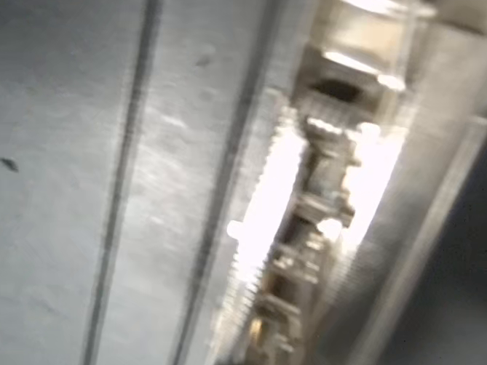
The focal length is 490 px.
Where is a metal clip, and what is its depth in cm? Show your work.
Position in the image: (389, 126)
Endpoints: (279, 102), (461, 190)
Size in pixels = √((461 − 279)² + (190 − 102)²) = 202 px
Physical size ≈ 3.2 cm
Distance from the camera = focal length × physical size ÷ size in pixels = 490 × 3.2 ÷ 202 = 7.8 cm
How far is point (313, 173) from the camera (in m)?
0.083
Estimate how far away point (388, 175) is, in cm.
8.0
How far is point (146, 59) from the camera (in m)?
0.086
